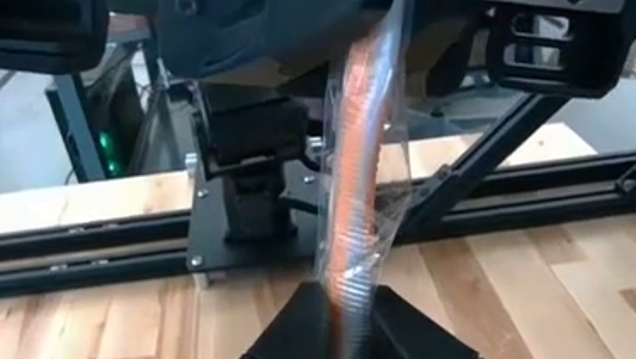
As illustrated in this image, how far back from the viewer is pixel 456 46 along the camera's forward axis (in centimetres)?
14.0

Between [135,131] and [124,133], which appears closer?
[124,133]

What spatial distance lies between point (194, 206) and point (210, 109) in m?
0.151

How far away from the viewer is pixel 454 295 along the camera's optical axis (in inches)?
17.04

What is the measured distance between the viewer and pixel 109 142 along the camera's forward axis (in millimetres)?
1738

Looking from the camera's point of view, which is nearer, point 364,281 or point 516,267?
point 364,281

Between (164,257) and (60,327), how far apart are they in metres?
0.100

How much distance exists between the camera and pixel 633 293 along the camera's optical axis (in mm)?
419

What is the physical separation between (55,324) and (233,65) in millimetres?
399

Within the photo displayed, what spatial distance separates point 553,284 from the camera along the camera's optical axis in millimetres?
435

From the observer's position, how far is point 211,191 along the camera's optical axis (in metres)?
0.540

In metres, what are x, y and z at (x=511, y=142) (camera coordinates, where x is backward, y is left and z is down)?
(-0.451, -0.154, -0.029)

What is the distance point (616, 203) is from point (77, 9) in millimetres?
488

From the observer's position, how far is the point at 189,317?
43.0 centimetres

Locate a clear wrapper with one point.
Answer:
(359, 203)

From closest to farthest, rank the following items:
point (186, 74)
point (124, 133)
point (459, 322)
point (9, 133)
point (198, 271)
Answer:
point (186, 74)
point (459, 322)
point (198, 271)
point (124, 133)
point (9, 133)

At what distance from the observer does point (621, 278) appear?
0.435 metres

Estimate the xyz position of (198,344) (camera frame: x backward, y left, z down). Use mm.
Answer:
(-406, 91, 125)
